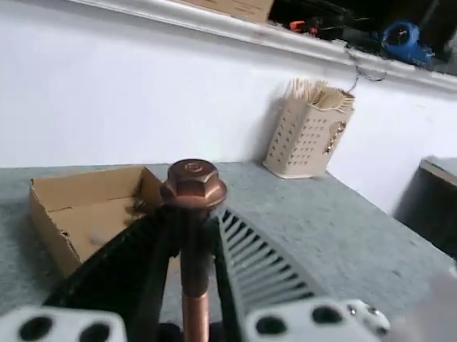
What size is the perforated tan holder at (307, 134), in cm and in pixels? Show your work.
True size ≈ 15.0 cm
Edge pixels: (292, 178), (318, 109)
Size in pixels = √((318 - 292)² + (178 - 109)²) = 74 px
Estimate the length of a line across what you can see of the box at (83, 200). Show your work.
True size ≈ 13.9 cm
Edge pixels: (40, 235), (128, 166)
Size in pixels = √((128 - 40)² + (235 - 166)²) = 112 px
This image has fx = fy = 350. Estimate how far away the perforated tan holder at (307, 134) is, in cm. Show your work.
Distance from the camera = focal length × true size / size in pixels = 350 × 15.0 / 74 = 70.9 cm
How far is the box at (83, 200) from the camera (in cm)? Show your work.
Distance from the camera = focal length × true size / size in pixels = 350 × 13.9 / 112 = 43.4 cm
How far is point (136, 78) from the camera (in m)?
0.54
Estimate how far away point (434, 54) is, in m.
0.97
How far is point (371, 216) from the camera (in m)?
0.66
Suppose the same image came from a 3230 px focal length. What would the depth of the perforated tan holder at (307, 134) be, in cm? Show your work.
Distance from the camera = focal length × true size / size in pixels = 3230 × 15.0 / 74 = 654.7 cm
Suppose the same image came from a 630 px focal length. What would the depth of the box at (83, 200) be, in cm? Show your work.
Distance from the camera = focal length × true size / size in pixels = 630 × 13.9 / 112 = 78.2 cm
